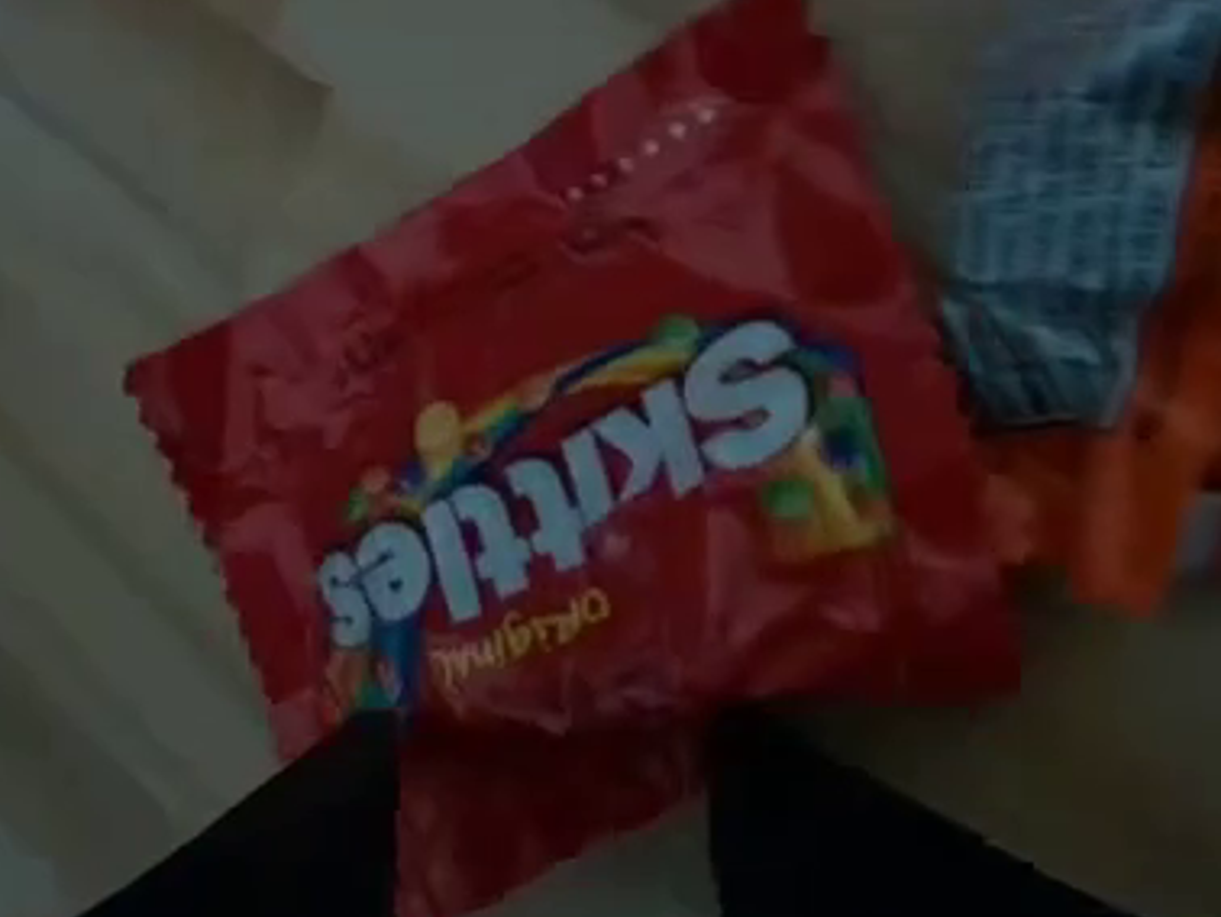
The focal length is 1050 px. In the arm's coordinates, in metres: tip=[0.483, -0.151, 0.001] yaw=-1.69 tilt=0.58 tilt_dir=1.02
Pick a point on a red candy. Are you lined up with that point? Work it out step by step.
Red candy: pixel (570, 453)
Spot straight below the gripper: (561, 750)
Gap right in the picture ≈ 0.007 m
Gap up in the picture ≈ 0.031 m
Picture right, in the arm's axes = (cos(yaw), sin(yaw)) = (cos(-1.69), sin(-1.69)) = (-0.119, -0.993)
Picture up, in the arm's axes = (-sin(yaw), cos(yaw)) = (0.993, -0.119)
Move = gap right × picture right + gap up × picture up = 0.007 × (-0.119, -0.993) + 0.031 × (0.993, -0.119) = (0.030, -0.011) m
New position = tip + move = (0.483, -0.151) + (0.030, -0.011) = (0.513, -0.162) m
Length of the move = √(0.030² + (-0.011)²) = 0.032 m
Lined up (within 0.02 m)? 0.032 ≥ 0.02, so no
